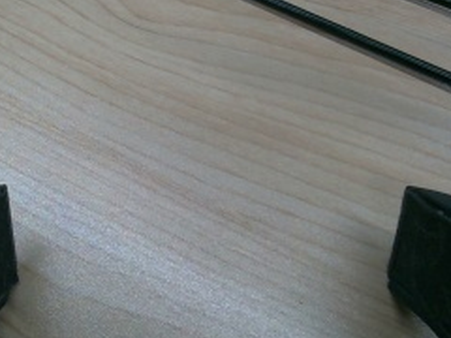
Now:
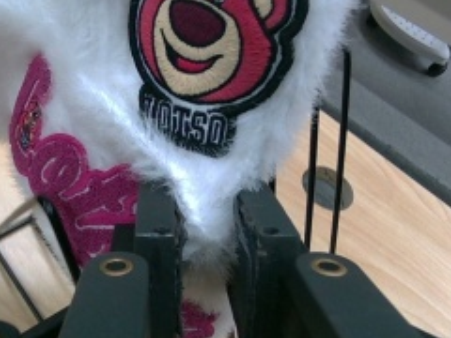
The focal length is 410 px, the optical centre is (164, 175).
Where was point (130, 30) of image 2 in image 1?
out of view
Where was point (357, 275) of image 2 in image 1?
on the gripper
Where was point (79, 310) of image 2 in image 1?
on the gripper
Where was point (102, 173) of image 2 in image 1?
out of view
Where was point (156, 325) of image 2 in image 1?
on the gripper
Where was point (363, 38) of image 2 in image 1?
out of view
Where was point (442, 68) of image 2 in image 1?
out of view
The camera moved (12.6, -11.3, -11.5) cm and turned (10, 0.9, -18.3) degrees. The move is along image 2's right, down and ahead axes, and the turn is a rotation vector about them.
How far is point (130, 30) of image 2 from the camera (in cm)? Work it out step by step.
In image 1: out of view, so can't triangulate
Depth ≈ 9.7 cm
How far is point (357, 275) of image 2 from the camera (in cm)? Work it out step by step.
In image 1: it moves with the camera, so can't triangulate
Depth ≈ 6.9 cm
